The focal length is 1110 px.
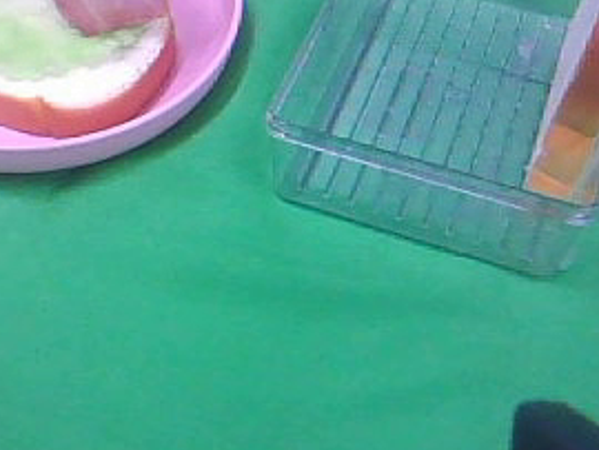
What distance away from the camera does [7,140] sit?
481mm

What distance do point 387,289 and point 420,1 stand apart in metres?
0.19

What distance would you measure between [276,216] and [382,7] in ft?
0.51

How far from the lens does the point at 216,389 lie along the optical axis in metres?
0.41

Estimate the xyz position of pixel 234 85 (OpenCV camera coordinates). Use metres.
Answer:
(-0.031, -0.066, 0.521)

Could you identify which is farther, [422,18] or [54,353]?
[422,18]

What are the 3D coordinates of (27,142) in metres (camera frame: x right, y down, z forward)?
(-0.120, -0.036, 0.482)

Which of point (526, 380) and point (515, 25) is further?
point (515, 25)

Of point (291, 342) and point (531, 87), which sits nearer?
point (291, 342)

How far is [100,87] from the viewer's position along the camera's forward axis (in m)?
0.48

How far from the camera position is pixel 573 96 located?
445 millimetres

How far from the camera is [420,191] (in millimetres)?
450

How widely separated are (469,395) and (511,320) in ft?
0.13

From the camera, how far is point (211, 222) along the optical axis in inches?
18.33

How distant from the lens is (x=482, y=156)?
0.50 metres

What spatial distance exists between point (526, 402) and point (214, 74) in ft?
0.63

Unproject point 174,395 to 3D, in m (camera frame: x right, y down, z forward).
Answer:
(-0.047, 0.064, 0.410)

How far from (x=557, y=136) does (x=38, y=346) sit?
0.22m

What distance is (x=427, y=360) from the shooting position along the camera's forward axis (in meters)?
0.43

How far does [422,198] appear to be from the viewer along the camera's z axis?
45.3cm

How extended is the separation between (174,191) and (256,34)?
11.2 cm
